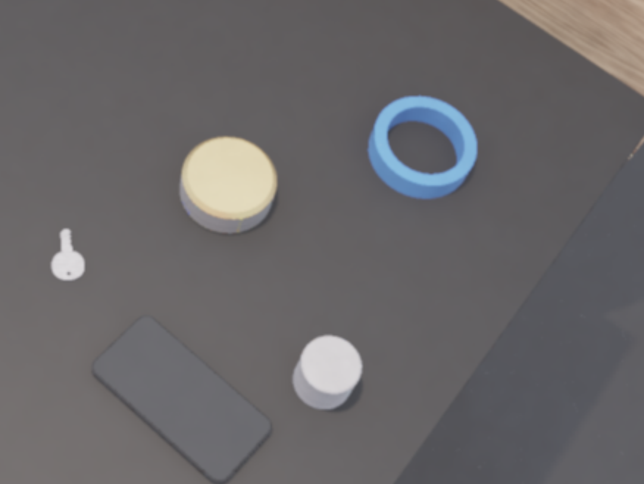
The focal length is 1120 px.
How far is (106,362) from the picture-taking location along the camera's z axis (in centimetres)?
92.2

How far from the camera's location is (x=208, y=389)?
3.048 feet

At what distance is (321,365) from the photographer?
36.32 inches

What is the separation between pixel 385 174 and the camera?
1.06 meters

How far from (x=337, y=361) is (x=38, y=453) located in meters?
0.25

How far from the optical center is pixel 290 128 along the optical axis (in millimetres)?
1076

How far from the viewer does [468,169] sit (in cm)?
106.4

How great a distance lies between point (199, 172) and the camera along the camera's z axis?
3.258ft

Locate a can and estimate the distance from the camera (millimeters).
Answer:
(227,184), 993 millimeters

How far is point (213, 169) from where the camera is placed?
997 millimetres

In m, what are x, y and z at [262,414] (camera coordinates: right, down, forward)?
(-0.049, 0.143, 0.929)

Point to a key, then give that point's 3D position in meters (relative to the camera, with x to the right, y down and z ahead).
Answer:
(68, 261), at (-0.220, 0.017, 0.963)

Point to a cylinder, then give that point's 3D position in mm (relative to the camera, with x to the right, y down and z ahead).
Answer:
(327, 372), at (4, 107, 920)

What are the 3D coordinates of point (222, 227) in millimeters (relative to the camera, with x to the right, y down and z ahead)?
(-88, -13, 995)

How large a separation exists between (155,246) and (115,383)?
0.449 feet

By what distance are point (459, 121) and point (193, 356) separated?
35.3 cm

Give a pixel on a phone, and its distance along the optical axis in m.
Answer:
(181, 399), 0.920 m
